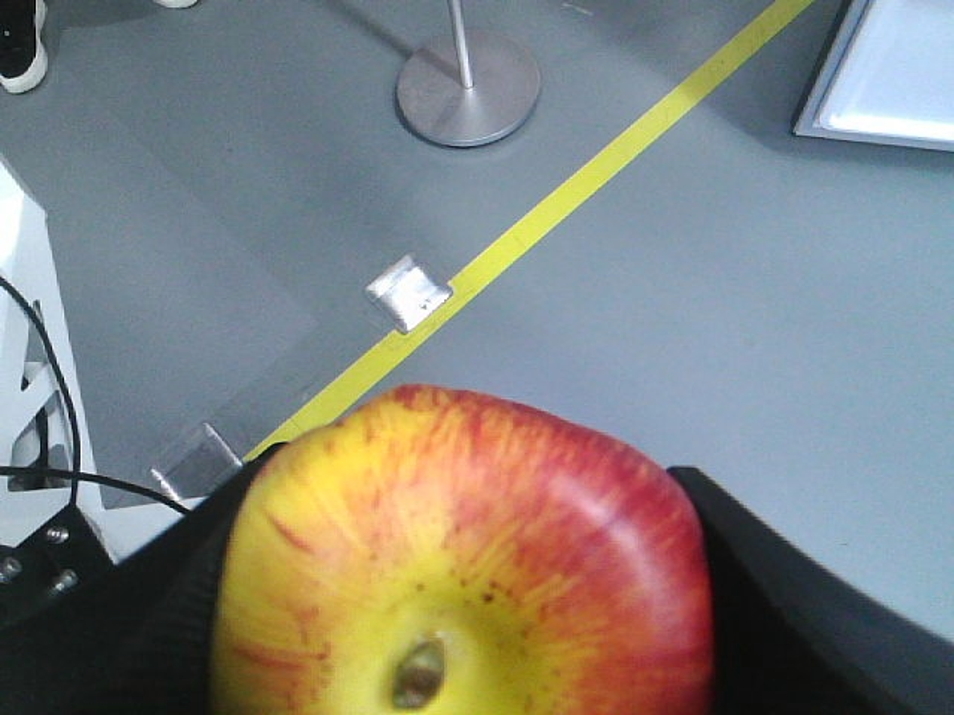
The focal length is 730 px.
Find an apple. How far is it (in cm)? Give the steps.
Position in the image: (449, 551)
Edges: (227, 550), (702, 550)
Size in pixels = 702 - 227 = 475 px
Physical size ≈ 6.1 cm
Distance = focal length * physical size / size in pixels = 730 * 6.1 / 475 = 9.4 cm
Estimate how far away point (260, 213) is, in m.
1.391
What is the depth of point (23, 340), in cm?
50.9
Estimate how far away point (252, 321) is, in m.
1.292
